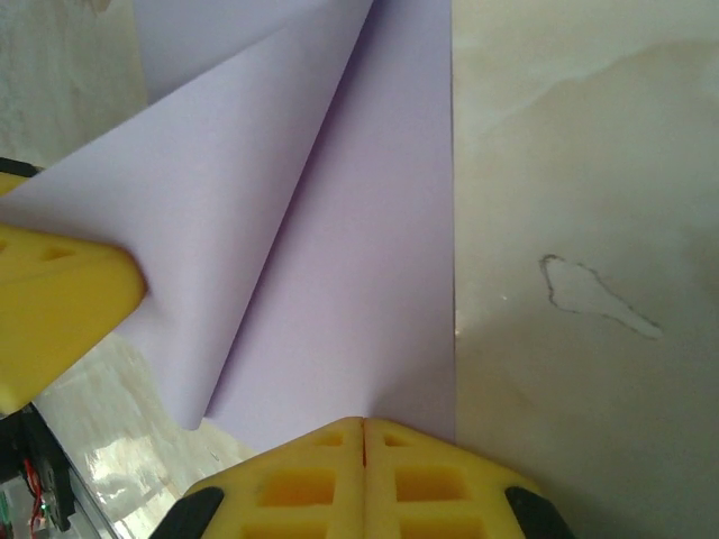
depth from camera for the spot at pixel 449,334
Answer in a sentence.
The estimated depth of the spot at pixel 449,334 from the camera is 7.5 cm.
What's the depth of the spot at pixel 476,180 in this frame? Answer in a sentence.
Measured from the camera, the spot at pixel 476,180 is 6.7 cm away.
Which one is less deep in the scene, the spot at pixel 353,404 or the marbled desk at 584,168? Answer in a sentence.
In the depth comparison of the spot at pixel 353,404 and the marbled desk at 584,168, the closer one is the marbled desk at 584,168.
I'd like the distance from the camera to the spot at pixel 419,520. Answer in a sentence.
The image puts the spot at pixel 419,520 at a depth of 5.8 cm.
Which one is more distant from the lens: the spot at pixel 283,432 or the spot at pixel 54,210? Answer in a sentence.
Looking at the spot at pixel 283,432 and the spot at pixel 54,210, the one further back is the spot at pixel 283,432.
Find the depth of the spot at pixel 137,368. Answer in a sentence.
The spot at pixel 137,368 sits 18.1 cm from the camera.
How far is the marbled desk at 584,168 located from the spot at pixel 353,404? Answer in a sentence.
As the crow flies, the marbled desk at 584,168 to the spot at pixel 353,404 is 6.4 cm.
